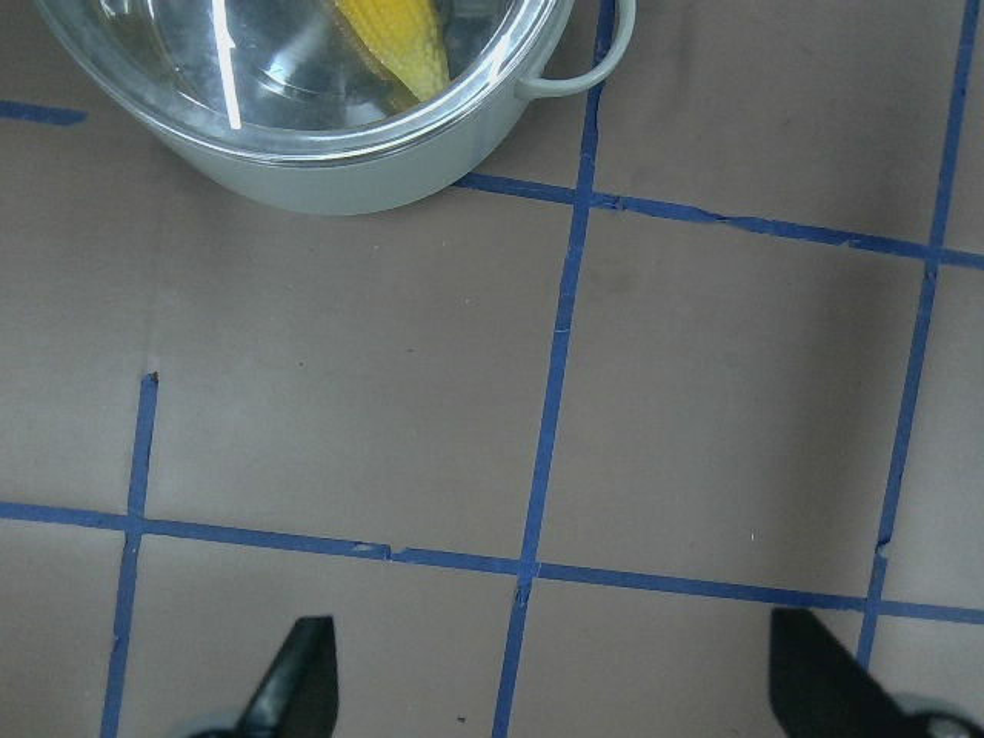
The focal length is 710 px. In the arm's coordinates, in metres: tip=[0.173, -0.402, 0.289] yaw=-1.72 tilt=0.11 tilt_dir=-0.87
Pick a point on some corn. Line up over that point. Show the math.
Corn: at (397, 31)
Going straight down, the gripper lands at: (482, 458)
Gap right in the image ≈ -0.043 m
Gap up in the image ≈ 0.223 m
Image right, in the arm's axes = (cos(yaw), sin(yaw)) = (cos(-1.72), sin(-1.72)) = (-0.149, -0.989)
Image up, in the arm's axes = (-sin(yaw), cos(yaw)) = (0.989, -0.149)
Move = gap right · image right + gap up · image up = -0.043 · (-0.149, -0.989) + 0.223 · (0.989, -0.149) = (0.227, 0.009) m
New position = tip + move = (0.173, -0.402) + (0.227, 0.009) = (0.400, -0.393) m
Length of the move = √(0.227² + 0.009²) = 0.227 m
Lined up to begin with (within 0.02 m)? 0.227 ≥ 0.02, so no
